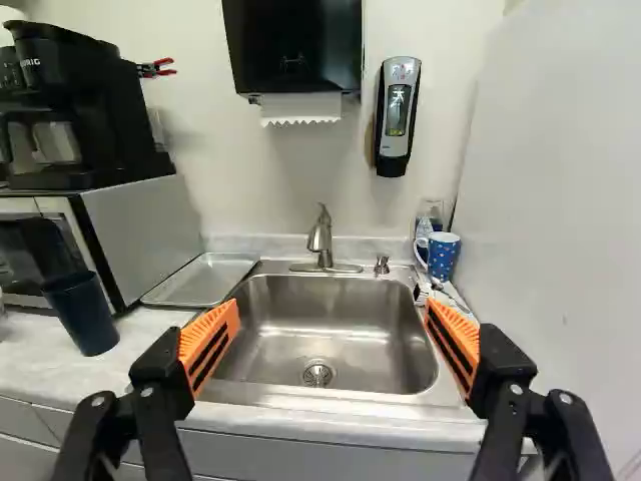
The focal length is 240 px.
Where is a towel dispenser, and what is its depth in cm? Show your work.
Pixel: (291, 45)
Endpoints: (228, 47), (361, 47)
Size in the image = 361 - 228 = 133 px
Actual size ≈ 28.8 cm
Distance = focal length · actual size / size in the image = 240 · 28.8 / 133 = 52.0 cm
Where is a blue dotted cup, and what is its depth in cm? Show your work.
Pixel: (442, 258)
Endpoints: (442, 282), (445, 233)
Size in the image = √((445 - 442)² + (282 - 233)²) = 49 px
Actual size ≈ 15.3 cm
Distance = focal length · actual size / size in the image = 240 · 15.3 / 49 = 74.9 cm
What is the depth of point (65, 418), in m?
0.44
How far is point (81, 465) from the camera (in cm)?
7.6
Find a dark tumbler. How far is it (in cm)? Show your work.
Pixel: (82, 317)
Endpoints: (64, 274), (103, 352)
Size in the image = √((103 - 64)² + (352 - 274)²) = 87 px
Actual size ≈ 18.5 cm
Distance = focal length · actual size / size in the image = 240 · 18.5 / 87 = 51.0 cm
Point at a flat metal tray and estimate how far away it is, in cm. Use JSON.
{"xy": [204, 280], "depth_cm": 78.5}
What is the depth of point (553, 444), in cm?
9.6
